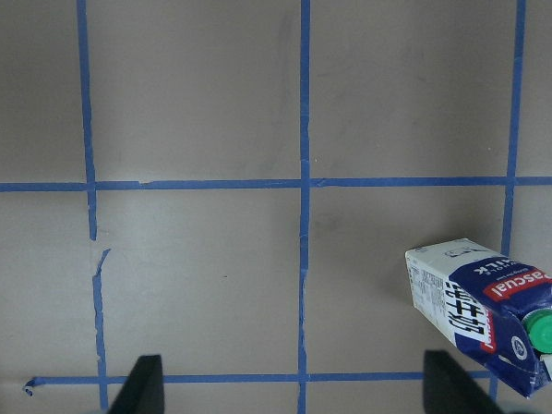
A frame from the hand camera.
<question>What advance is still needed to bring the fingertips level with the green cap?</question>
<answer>Approximately 159 millimetres.</answer>
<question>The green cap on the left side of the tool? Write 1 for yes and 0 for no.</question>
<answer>0</answer>
